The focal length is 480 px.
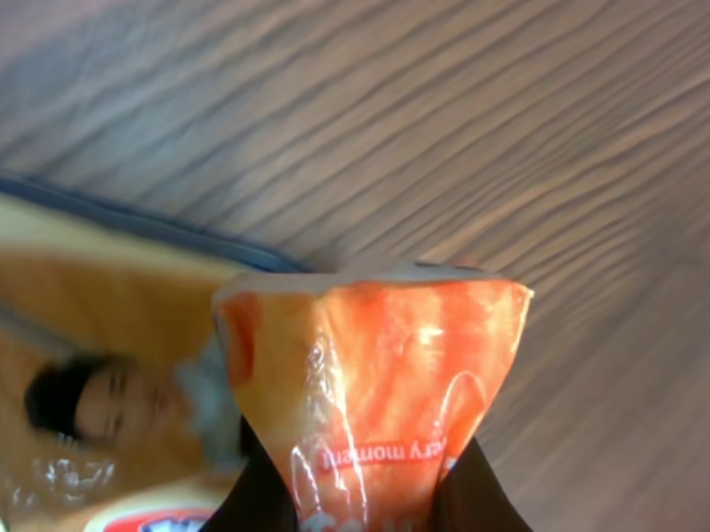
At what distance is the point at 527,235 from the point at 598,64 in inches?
3.18

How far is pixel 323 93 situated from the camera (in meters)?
0.150

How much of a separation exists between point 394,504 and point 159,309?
9.4 centimetres

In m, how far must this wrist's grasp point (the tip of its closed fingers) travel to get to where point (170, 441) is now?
0.059

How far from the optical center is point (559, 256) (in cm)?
20.0

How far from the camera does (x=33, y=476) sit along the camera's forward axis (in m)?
0.118

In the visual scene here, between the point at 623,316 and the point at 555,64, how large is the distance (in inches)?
4.61

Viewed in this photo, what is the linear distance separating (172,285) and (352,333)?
0.083 meters

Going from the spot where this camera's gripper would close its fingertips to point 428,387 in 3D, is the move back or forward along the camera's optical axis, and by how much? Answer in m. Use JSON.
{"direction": "back", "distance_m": 0.025}

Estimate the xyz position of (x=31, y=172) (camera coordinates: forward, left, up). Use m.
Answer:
(0.119, 0.081, 0.024)

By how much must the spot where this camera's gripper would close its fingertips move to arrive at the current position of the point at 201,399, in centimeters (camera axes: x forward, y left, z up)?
(3.5, 4.1, -0.2)

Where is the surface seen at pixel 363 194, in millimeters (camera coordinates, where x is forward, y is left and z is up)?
(159, -3, 24)

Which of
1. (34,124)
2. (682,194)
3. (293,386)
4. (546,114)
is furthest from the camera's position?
(682,194)

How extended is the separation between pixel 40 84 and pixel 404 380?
0.382ft

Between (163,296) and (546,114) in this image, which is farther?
(546,114)

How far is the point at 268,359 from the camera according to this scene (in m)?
0.070

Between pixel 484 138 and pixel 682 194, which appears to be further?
pixel 682 194

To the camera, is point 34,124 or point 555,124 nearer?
point 34,124

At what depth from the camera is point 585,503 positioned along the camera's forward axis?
0.723 ft

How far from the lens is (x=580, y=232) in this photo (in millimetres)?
205

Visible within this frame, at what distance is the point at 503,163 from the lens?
18.4 centimetres

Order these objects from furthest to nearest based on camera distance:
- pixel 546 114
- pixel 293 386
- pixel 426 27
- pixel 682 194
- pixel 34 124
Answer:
pixel 682 194
pixel 546 114
pixel 426 27
pixel 34 124
pixel 293 386

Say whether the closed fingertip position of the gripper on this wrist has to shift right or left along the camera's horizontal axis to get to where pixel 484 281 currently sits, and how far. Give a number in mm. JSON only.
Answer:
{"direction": "right", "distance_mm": 23}

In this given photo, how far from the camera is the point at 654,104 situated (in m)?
0.218

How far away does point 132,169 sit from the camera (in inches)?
5.07

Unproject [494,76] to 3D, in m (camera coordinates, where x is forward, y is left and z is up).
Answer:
(0.178, -0.052, 0.071)

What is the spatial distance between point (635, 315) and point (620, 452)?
6.7 centimetres
